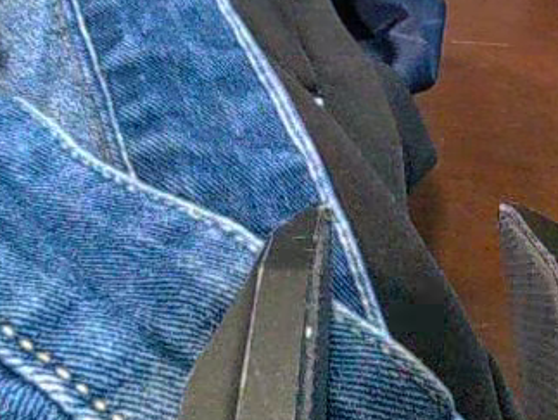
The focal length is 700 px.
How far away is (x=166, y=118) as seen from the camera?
15.6 cm

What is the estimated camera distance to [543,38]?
41.9 cm

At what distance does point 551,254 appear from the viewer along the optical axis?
3.50 inches

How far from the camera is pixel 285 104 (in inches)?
6.36

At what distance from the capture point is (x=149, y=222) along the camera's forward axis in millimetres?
128

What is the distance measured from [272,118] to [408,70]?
0.088 m

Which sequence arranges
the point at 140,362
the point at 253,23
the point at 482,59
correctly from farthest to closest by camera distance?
the point at 482,59, the point at 253,23, the point at 140,362

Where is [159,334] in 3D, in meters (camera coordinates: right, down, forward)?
(-0.018, 0.018, 0.111)

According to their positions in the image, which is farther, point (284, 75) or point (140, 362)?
point (284, 75)

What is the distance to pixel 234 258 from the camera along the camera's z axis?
122 mm

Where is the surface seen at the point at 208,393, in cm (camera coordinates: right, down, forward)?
(-0.7, 1.8, 7.5)

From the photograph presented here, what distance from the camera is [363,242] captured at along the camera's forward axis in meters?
0.149

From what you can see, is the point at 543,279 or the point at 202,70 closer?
the point at 543,279

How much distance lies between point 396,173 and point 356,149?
22mm

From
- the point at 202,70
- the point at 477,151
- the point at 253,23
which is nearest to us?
the point at 202,70

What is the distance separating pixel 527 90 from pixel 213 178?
0.929ft

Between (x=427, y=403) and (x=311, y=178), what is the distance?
55mm

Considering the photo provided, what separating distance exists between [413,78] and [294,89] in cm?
7.3

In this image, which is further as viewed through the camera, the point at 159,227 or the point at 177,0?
the point at 177,0

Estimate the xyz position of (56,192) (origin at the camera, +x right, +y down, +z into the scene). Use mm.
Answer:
(-40, -3, 132)

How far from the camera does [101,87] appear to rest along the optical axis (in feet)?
0.526

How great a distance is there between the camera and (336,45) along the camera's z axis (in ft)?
0.690

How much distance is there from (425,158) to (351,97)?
4.5cm
